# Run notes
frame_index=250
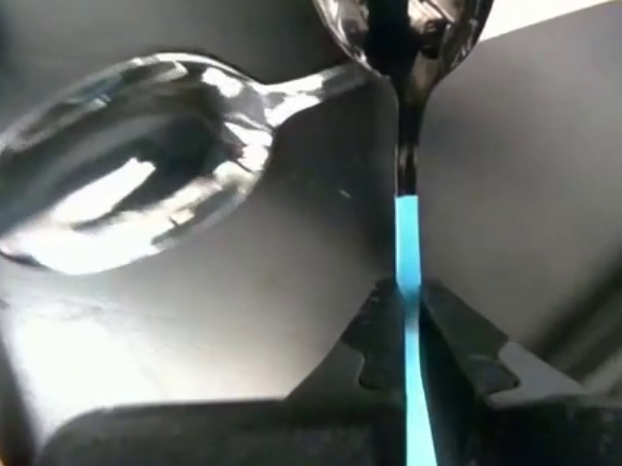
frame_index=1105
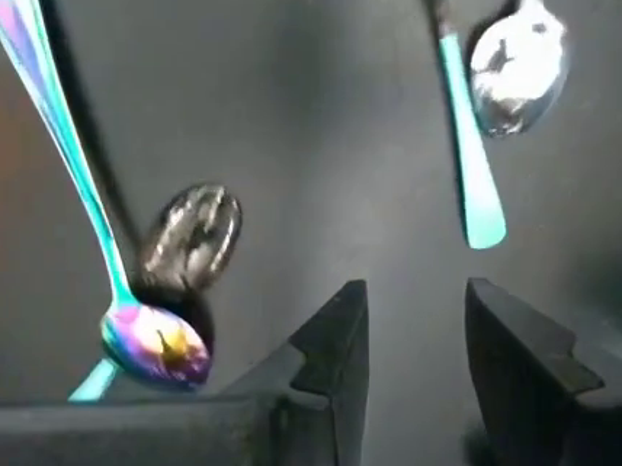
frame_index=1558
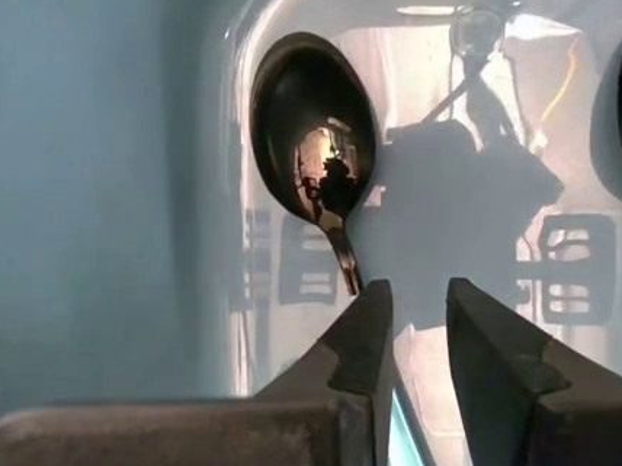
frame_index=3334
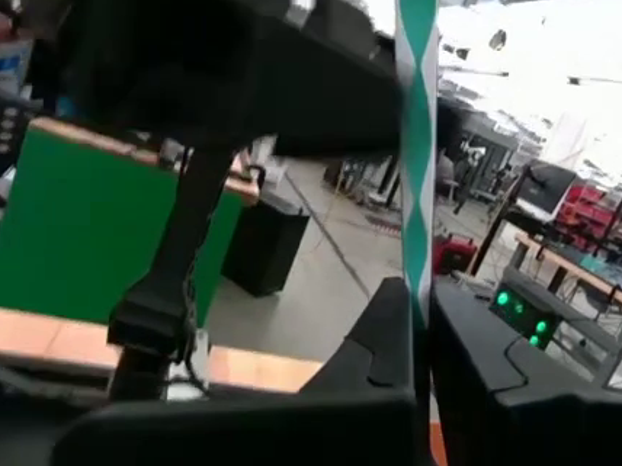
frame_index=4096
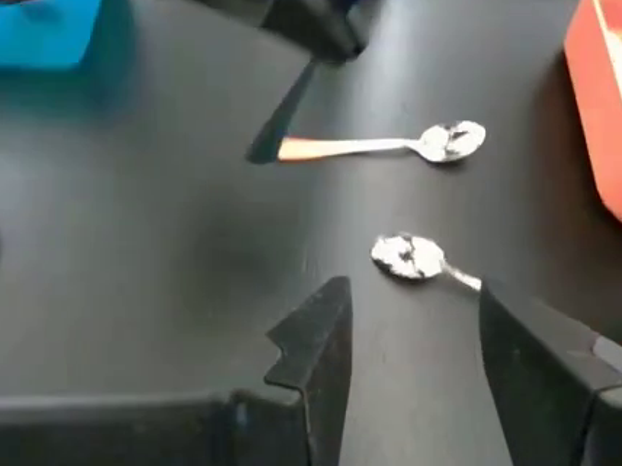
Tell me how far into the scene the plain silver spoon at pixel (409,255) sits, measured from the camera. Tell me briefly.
Depth: 334 millimeters.
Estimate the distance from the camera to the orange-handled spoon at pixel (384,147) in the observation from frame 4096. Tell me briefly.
I'd estimate 384 millimeters.
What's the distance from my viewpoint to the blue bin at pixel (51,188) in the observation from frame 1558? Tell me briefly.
Roughly 94 millimeters.
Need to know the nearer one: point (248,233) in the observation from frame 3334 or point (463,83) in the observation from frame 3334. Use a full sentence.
The closer one is point (248,233) in the observation from frame 3334.
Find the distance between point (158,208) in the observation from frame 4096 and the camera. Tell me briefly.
It's about 356 millimeters away.
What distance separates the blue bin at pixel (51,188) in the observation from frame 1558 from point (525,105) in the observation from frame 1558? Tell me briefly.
It's about 113 millimeters.
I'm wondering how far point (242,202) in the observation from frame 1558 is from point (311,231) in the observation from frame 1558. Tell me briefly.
Close to 22 millimeters.
